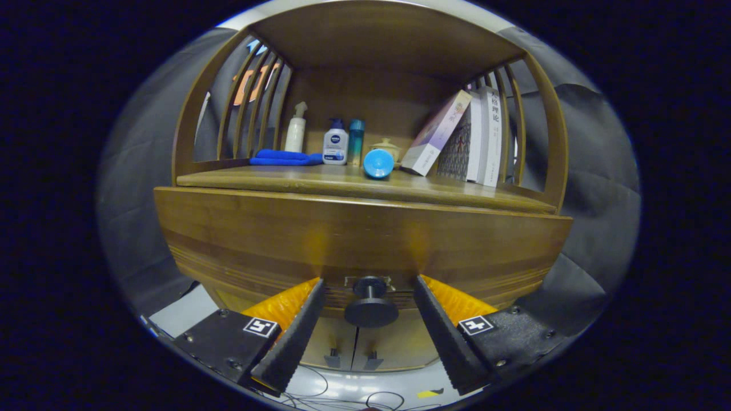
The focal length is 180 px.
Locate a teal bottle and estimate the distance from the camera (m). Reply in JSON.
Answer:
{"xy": [356, 141], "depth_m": 0.436}

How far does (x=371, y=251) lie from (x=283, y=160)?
0.959ft

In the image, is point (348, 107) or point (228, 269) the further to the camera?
point (348, 107)

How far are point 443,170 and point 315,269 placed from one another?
1.392 feet

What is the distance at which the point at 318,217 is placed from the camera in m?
0.13

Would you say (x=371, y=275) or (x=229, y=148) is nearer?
(x=371, y=275)

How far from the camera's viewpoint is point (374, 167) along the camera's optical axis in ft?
0.58

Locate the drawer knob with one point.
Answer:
(371, 305)

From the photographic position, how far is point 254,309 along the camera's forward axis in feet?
0.26

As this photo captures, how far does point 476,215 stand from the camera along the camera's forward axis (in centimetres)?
13.0

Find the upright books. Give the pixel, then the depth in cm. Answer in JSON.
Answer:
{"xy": [477, 137], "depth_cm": 30.7}

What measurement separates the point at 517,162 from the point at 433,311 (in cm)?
33.1

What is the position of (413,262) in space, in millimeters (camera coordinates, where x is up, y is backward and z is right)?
(-51, -142, 35)

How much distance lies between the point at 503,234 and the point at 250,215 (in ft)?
0.73

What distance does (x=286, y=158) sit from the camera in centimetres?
33.1

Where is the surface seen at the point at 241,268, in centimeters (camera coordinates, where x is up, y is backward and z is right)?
(-6.9, -14.1, -12.9)

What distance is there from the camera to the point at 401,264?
142 mm

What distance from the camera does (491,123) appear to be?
27.4cm

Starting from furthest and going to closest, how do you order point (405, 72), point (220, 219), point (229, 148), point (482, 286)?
point (405, 72) > point (229, 148) > point (482, 286) > point (220, 219)

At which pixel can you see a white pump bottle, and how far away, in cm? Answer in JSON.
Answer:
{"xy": [296, 128], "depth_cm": 39.5}

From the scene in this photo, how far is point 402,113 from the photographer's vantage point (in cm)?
43.9
